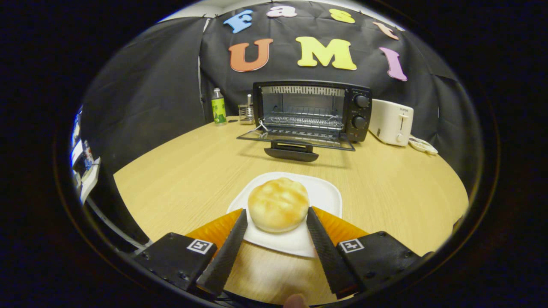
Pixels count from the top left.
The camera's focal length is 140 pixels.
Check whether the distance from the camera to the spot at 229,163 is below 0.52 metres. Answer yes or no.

yes

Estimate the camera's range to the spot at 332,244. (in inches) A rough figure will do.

Depth: 3 inches.

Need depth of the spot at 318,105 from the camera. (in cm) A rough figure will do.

It's roughly 54 centimetres from the lens.

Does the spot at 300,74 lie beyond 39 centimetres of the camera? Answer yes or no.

yes

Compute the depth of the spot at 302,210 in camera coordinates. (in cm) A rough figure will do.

13 centimetres, roughly.

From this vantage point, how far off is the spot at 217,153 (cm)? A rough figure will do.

Depth: 33 centimetres.

